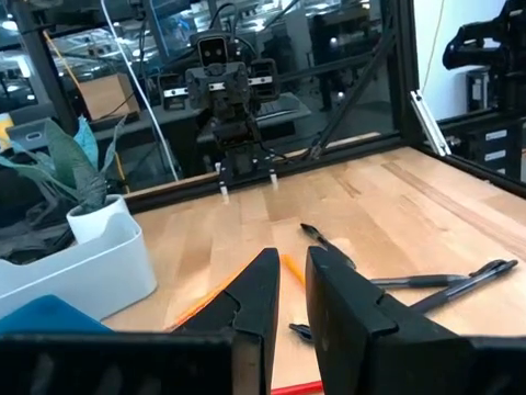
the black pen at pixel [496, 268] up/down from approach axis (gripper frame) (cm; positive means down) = +12
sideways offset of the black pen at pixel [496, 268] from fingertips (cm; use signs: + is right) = +21
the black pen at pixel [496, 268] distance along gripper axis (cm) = 20
